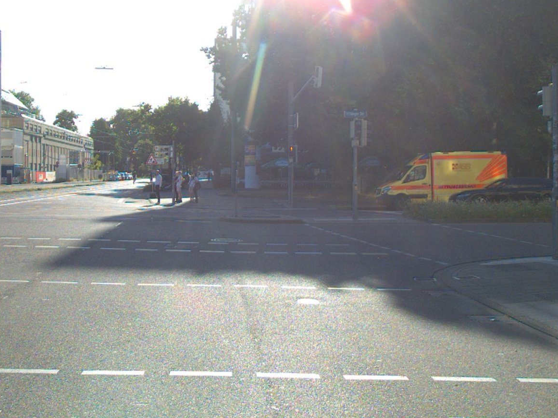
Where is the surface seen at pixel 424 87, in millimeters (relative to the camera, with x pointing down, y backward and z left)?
(-6398, -42883, -7976)

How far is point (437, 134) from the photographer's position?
146 feet

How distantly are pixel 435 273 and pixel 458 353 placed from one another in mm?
6137

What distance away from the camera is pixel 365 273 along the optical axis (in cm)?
1316

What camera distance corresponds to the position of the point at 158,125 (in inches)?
2976

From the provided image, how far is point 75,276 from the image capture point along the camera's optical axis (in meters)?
11.8

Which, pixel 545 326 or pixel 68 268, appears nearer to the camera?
pixel 545 326

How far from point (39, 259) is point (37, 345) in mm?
7207

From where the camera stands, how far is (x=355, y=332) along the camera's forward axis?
816cm

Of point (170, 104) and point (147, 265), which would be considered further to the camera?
point (170, 104)

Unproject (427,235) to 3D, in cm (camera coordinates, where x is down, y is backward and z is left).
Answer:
(65, -2055, -387)

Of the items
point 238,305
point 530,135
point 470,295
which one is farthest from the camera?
point 530,135

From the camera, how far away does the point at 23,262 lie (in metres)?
13.3

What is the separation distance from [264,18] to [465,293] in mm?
39086

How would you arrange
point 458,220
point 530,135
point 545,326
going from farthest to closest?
point 530,135 → point 458,220 → point 545,326

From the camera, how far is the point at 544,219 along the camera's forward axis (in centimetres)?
2492

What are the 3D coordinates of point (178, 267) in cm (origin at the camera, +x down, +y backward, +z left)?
(96, -1334, 173)

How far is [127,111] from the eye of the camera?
256 feet

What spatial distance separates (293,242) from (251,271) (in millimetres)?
5618

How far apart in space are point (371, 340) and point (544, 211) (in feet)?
62.5

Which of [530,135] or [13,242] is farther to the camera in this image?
[530,135]

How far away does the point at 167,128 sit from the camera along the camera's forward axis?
76890mm

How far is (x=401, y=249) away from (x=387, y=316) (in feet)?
26.4
